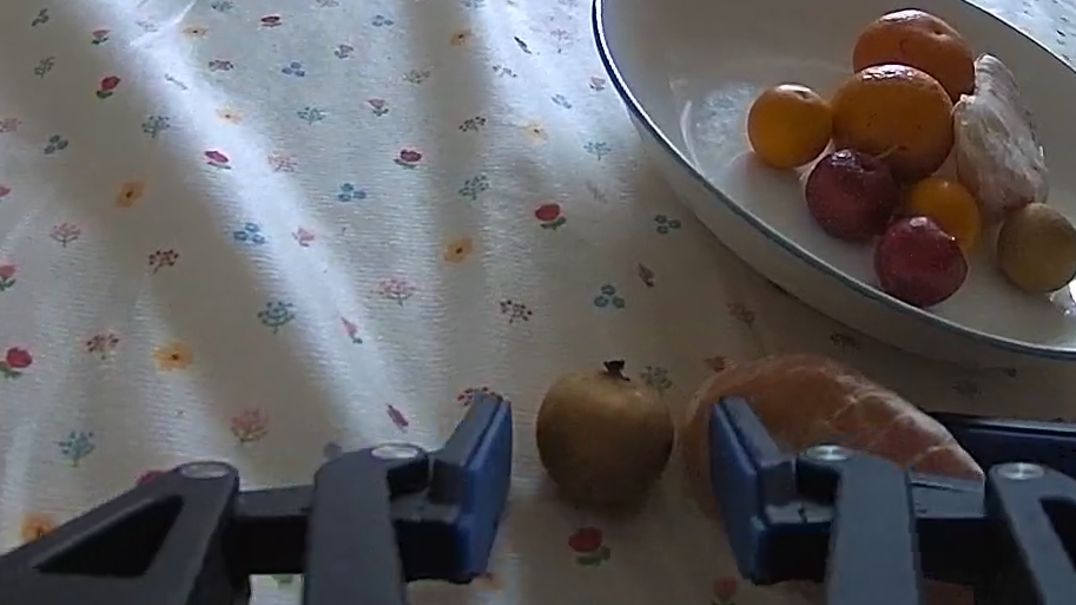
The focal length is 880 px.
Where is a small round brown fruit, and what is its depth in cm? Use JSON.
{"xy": [601, 428], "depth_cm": 15.5}
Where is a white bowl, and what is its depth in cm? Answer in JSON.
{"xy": [699, 24], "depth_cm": 28.9}
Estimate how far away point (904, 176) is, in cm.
24.7
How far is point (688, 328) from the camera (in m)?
0.207
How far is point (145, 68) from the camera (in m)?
0.216
